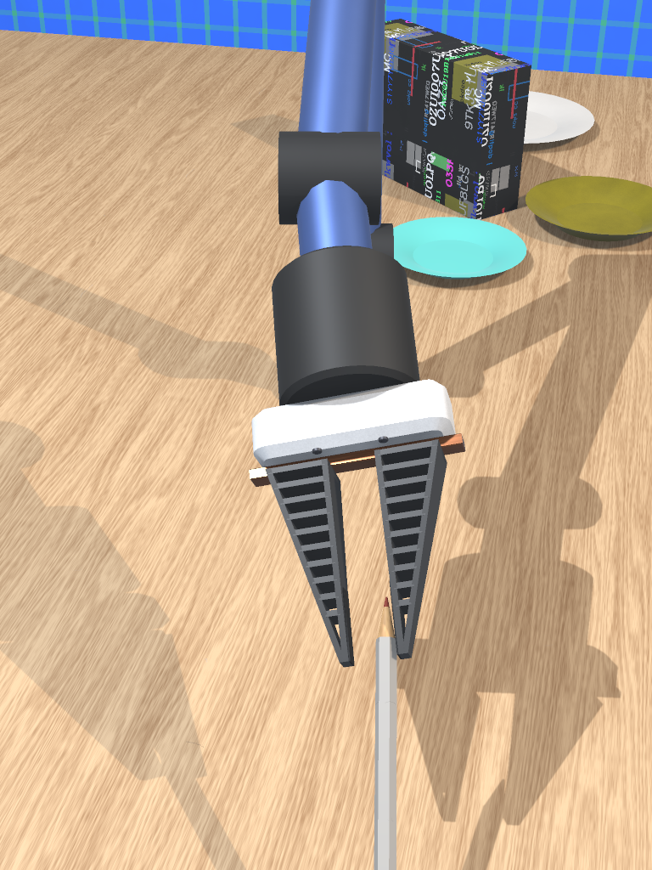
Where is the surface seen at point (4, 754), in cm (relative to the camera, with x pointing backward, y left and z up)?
(-66.9, 17.4, -17.4)

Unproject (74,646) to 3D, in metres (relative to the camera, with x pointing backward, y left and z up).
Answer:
(-0.740, 0.151, -0.127)

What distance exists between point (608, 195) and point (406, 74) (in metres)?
0.25

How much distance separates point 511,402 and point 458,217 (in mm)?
332

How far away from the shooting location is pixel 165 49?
5.882ft

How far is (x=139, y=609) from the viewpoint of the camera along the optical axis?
0.77 meters

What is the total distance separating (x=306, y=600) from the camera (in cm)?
77.7

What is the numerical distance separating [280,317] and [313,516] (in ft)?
0.36

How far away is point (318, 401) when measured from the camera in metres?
0.63

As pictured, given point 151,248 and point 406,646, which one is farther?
point 151,248

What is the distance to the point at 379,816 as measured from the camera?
54.7 cm

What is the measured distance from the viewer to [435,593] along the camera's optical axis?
78.4 centimetres

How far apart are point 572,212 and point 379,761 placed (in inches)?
33.80

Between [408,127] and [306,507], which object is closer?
[306,507]

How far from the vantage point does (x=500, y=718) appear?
694 millimetres

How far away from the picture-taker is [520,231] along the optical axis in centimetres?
125.9
